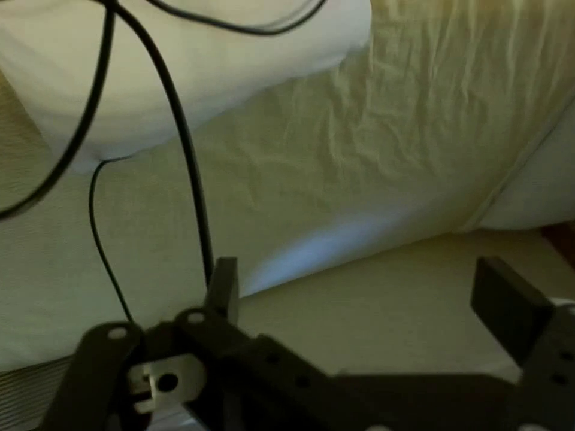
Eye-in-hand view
[INFO] Euclidean distance the spot at (x=24, y=398) to the spot at (x=214, y=216) (centimeters): 73.5
[INFO] the spot at (x=214, y=216) vs the spot at (x=151, y=97) nearer: spot at (x=151, y=97)
[INFO] further back: the spot at (x=439, y=318) or the spot at (x=24, y=398): spot at (x=439, y=318)
[INFO] the spot at (x=287, y=214) z-depth (centimeters): 102.8
[INFO] depth difference (the spot at (x=182, y=308) farther than the spot at (x=465, y=78)) (centimeters): 34.8
[INFO] direct distance the spot at (x=465, y=78)–the spot at (x=151, y=97) (centimeters): 71.1
[INFO] the spot at (x=439, y=318) ↔ the spot at (x=287, y=214) distance (centimeters): 67.6
